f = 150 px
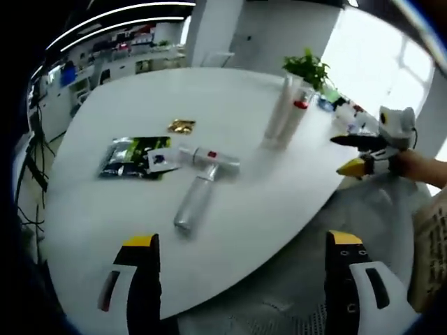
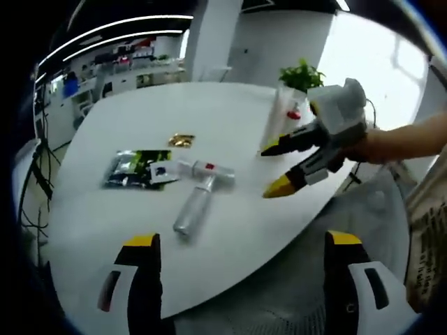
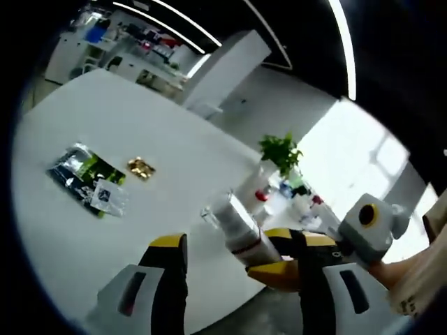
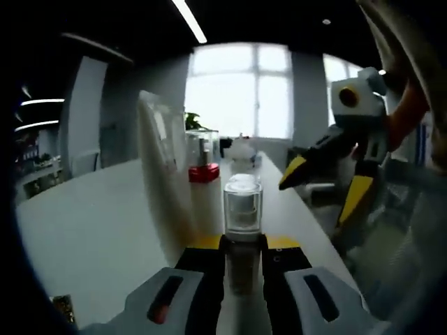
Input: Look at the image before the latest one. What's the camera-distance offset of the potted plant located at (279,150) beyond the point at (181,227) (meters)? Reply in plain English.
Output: That's about 0.791 meters.
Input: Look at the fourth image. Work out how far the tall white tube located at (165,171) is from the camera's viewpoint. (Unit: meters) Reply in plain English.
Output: I'd estimate 0.079 meters.
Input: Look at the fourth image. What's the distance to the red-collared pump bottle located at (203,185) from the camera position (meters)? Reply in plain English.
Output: I'd estimate 0.128 meters.
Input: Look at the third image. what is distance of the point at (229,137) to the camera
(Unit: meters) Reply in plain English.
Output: The depth is 1.375 meters.
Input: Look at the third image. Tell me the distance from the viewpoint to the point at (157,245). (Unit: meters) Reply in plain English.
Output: About 0.080 meters from the camera.
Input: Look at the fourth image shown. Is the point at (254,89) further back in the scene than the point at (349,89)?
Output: yes
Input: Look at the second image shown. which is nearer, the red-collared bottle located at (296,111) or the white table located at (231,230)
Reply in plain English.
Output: The white table is the nearer one.
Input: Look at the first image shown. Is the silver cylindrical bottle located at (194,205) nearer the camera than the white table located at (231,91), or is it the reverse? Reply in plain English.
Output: That's the silver cylindrical bottle.
